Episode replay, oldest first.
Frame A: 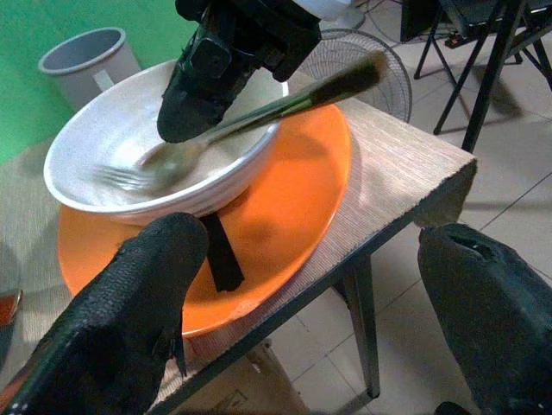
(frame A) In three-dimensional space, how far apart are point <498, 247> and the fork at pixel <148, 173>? Approximately 231 millimeters
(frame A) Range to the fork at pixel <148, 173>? Approximately 254 millimeters
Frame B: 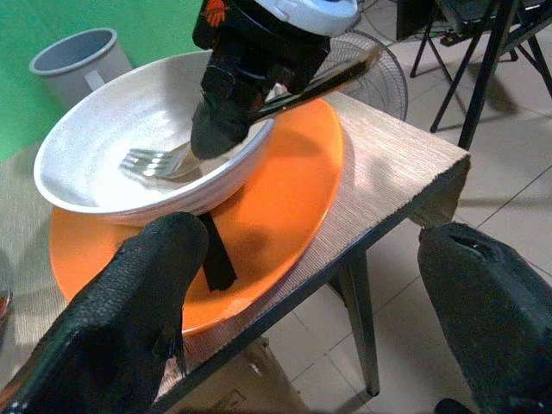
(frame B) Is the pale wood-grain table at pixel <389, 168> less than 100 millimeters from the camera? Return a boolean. False
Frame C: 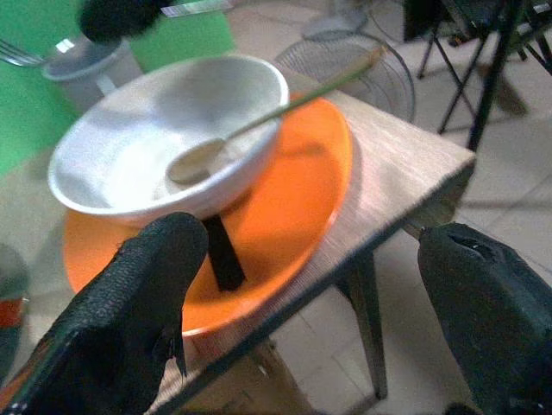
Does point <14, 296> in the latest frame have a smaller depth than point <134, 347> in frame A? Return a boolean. False
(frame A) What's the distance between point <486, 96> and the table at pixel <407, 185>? Approximately 643 millimeters
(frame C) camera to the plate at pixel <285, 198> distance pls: Approximately 231 millimeters
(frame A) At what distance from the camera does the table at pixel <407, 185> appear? Approximately 222 millimeters
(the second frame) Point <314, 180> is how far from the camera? Approximately 224 millimeters
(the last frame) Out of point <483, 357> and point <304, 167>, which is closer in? Point <483, 357>
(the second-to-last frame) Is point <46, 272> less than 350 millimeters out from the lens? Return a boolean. True
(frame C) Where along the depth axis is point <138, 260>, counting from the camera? Approximately 67 millimeters
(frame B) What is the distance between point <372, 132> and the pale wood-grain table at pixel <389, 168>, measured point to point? Approximately 39 millimeters
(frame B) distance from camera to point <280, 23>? Approximately 121 millimeters
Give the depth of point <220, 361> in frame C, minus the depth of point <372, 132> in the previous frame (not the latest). -75 millimeters
